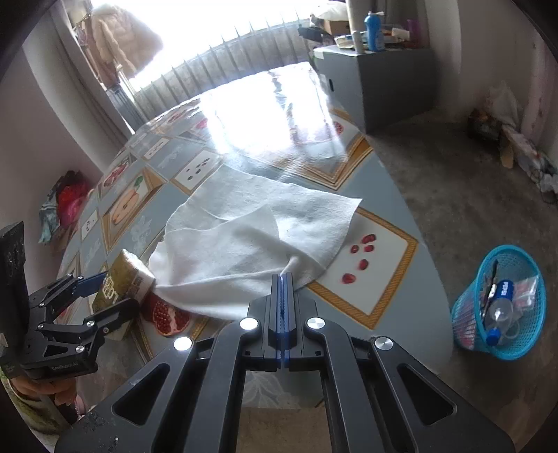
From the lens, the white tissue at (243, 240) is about 15 cm away.
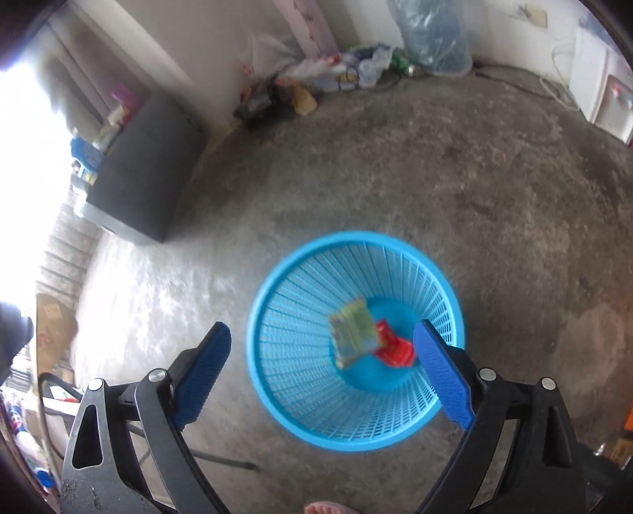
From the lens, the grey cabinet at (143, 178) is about 72 cm away.
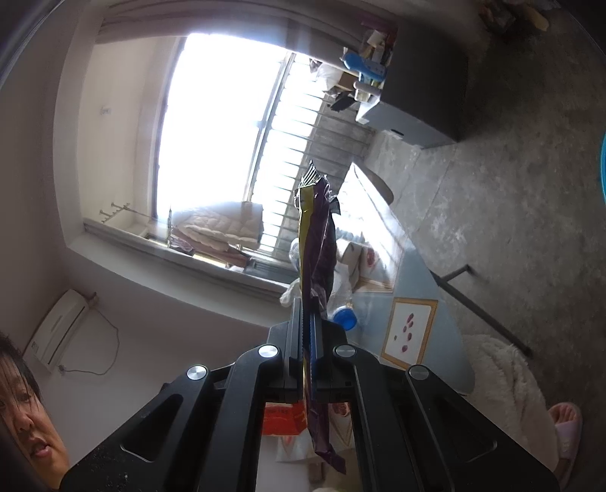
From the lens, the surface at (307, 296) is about 11 cm away.
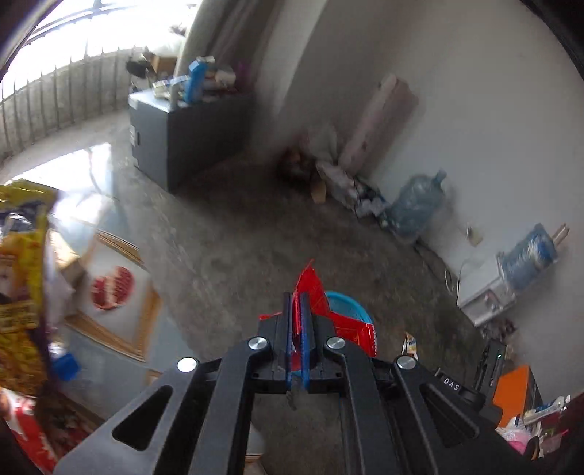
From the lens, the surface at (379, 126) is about 113 cm away.
